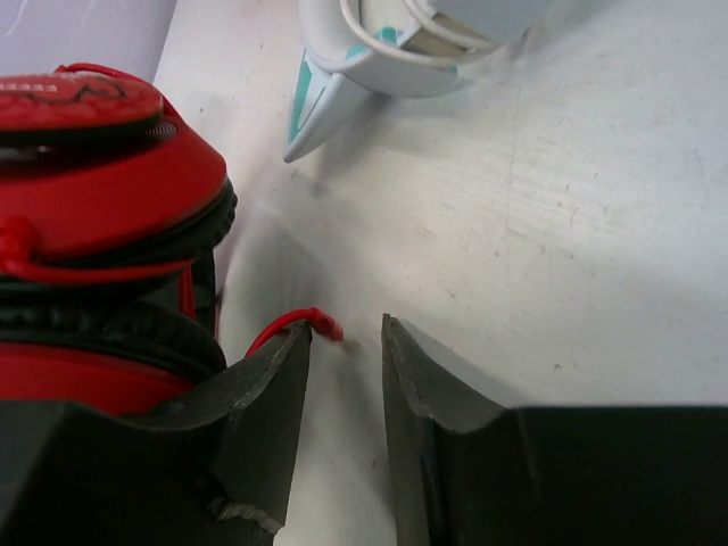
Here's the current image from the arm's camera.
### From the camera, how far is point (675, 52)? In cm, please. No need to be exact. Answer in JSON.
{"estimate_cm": 10}

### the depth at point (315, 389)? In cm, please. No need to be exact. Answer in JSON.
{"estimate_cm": 18}

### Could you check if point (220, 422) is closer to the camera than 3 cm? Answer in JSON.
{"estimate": false}

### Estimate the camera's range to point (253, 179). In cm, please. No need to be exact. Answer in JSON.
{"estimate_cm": 27}

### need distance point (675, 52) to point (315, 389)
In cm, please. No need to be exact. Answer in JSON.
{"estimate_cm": 15}

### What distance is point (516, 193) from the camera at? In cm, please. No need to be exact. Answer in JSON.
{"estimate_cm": 12}

